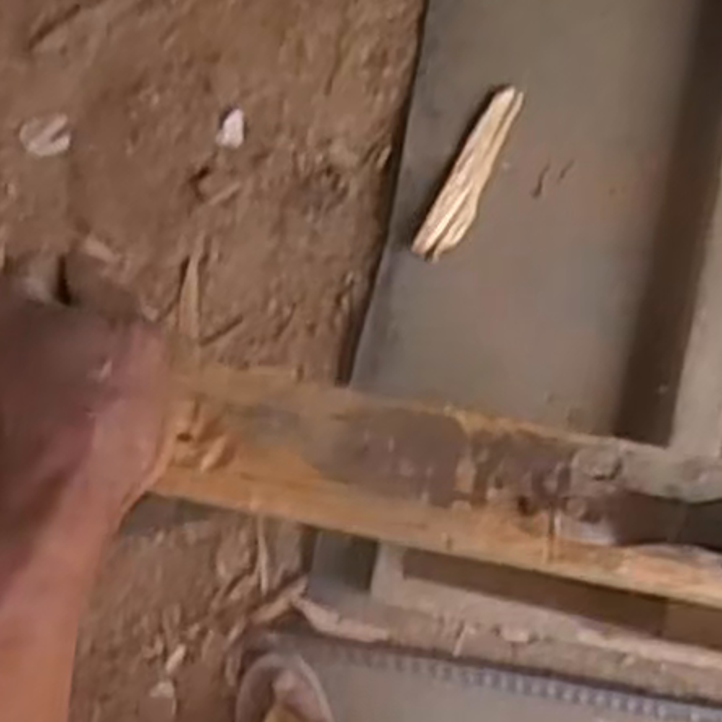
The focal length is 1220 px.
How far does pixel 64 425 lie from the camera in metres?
0.428

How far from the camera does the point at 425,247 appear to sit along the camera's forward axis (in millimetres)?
1226

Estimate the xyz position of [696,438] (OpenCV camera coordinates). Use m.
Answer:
(0.323, 0.074, 1.157)

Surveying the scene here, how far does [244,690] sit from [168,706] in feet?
0.254

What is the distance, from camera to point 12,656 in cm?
37.5

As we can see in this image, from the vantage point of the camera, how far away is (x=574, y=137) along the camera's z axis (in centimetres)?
124.6

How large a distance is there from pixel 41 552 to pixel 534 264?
0.903 m

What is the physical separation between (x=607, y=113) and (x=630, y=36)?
7.9cm

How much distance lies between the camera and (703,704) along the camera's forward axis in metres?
1.208

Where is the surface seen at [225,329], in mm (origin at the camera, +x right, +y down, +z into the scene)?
(-137, -32, 1254)

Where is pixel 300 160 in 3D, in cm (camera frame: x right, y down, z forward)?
(-6.1, -20.5, 126.8)

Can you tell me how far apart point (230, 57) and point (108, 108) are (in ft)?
0.439

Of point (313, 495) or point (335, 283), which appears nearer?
point (313, 495)

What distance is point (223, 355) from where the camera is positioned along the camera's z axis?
1249mm

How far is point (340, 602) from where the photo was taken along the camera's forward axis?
3.998 feet

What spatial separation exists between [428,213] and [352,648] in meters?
0.440

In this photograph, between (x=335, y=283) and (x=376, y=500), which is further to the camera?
(x=335, y=283)

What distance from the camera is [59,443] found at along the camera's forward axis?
1.393 feet

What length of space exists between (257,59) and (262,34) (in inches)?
0.97

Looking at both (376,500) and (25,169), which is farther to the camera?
(25,169)

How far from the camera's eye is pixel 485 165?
1235 mm
